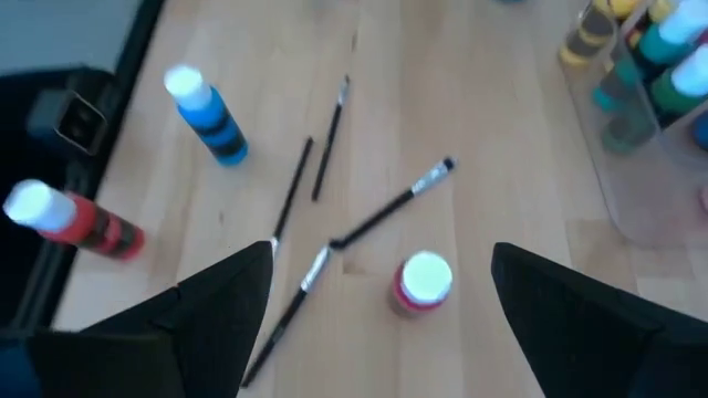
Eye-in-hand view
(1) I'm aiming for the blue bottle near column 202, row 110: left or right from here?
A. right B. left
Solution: B
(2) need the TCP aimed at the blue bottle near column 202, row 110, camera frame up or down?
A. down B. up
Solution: B
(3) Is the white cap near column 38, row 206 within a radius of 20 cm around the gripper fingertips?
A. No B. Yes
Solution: A
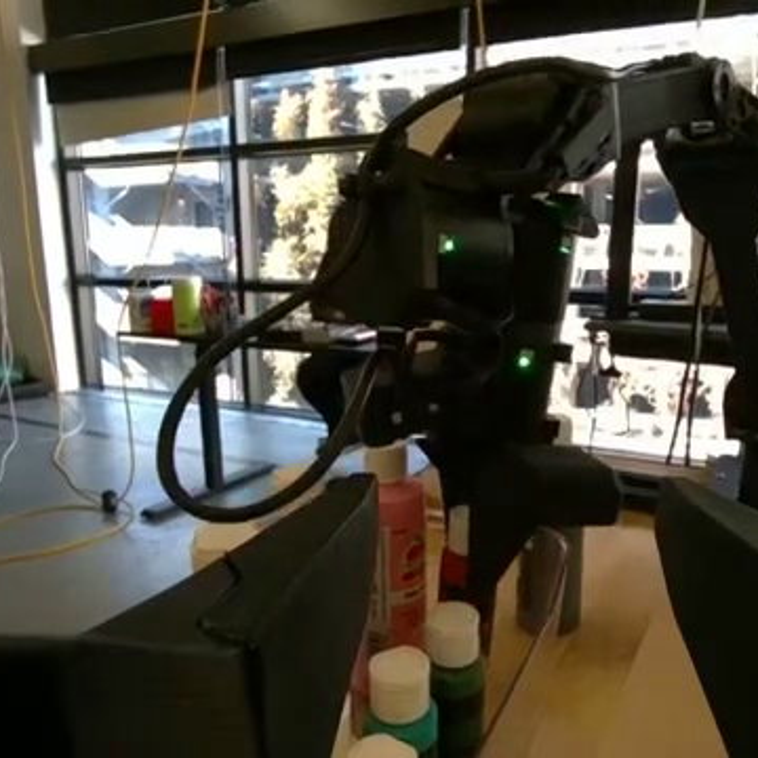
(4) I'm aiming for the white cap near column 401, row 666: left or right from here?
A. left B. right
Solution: A
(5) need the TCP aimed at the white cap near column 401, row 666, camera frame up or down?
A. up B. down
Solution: B
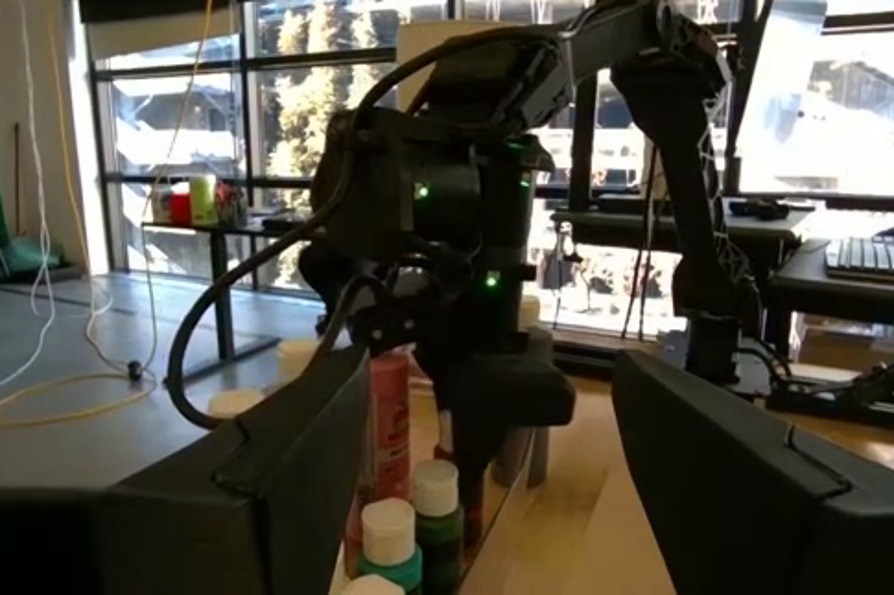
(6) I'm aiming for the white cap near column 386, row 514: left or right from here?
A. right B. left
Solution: B
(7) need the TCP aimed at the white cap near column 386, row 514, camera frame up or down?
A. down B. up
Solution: A
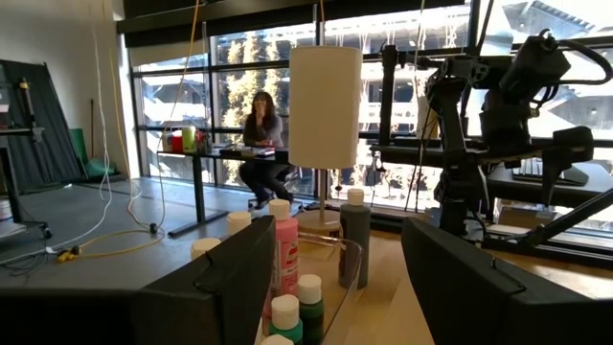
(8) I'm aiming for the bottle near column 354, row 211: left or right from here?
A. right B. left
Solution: A
